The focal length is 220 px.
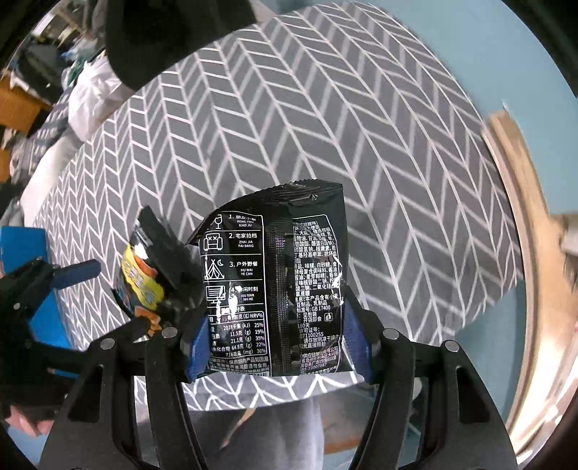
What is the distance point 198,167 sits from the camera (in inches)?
7.60

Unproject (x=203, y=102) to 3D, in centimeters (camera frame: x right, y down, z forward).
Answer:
(-8.0, -13.9, 19.5)

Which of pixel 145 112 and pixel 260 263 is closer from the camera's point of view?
pixel 260 263

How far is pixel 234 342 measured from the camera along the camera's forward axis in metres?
0.090

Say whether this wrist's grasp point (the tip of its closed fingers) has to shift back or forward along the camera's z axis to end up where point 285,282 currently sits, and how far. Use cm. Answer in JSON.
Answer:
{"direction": "back", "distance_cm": 3.1}

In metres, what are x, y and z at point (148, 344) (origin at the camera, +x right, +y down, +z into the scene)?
(-0.048, 0.040, 0.064)

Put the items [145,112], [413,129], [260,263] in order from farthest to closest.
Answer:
[145,112] > [413,129] > [260,263]

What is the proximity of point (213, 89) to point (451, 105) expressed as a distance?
0.255 meters

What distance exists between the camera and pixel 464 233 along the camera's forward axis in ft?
0.499

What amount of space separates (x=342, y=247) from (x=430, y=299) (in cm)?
12.3

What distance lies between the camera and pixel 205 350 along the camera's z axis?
3.19 inches

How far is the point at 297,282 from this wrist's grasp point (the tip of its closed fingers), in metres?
0.034

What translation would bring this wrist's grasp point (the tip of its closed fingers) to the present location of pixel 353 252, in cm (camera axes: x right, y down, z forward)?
(5.7, -2.2, 4.0)

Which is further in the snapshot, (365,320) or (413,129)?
(413,129)

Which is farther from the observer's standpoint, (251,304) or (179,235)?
(179,235)

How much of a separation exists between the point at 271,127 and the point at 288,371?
184 mm

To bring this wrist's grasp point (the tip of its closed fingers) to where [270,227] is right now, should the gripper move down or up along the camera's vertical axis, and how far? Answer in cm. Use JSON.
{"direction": "up", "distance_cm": 4.0}

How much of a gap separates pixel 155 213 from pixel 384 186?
214mm

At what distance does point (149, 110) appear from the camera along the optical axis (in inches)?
8.26

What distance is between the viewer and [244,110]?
0.187m

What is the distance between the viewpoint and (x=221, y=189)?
18.8 centimetres

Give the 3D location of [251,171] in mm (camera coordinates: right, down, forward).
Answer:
(-24, -54, 184)

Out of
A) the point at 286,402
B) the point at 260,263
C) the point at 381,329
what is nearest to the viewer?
the point at 381,329

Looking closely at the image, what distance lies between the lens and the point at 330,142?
6.78 inches

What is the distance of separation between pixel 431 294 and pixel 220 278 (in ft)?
0.571

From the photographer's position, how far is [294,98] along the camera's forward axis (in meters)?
0.178

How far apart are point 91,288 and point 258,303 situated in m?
0.286
